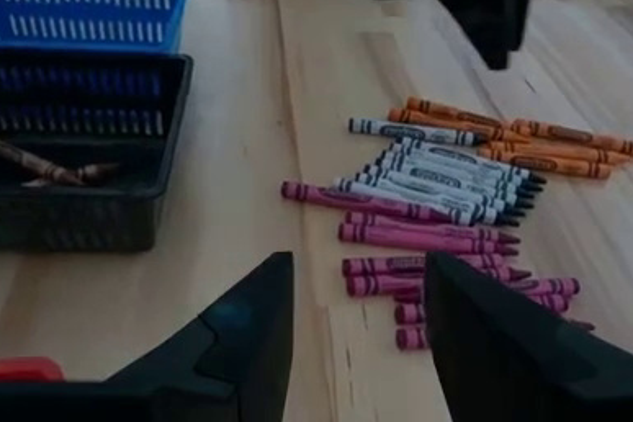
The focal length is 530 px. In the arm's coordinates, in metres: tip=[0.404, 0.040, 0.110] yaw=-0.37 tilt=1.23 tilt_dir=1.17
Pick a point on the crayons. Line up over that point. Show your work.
Crayons: pixel (450, 197)
Where the gripper would land: below the picture
Offset right in the picture ~ 0.076 m
Offset up in the picture ~ 0.146 m
Picture right, in the arm's axes = (cos(yaw), sin(yaw)) = (cos(-0.37), sin(-0.37)) = (0.932, -0.362)
Picture up, in the arm's axes = (-sin(yaw), cos(yaw)) = (0.362, 0.932)
Move = offset right * picture right + offset up * picture up = 0.076 * (0.932, -0.362) + 0.146 * (0.362, 0.932) = (0.124, 0.109) m
Goal = tip + move = (0.404, 0.040) + (0.124, 0.109) = (0.528, 0.149) m
Distance to move = sqrt(0.124**2 + 0.109**2) = 0.165 m
Already lined up (within 0.02 m)? 0.165 >= 0.02, so no
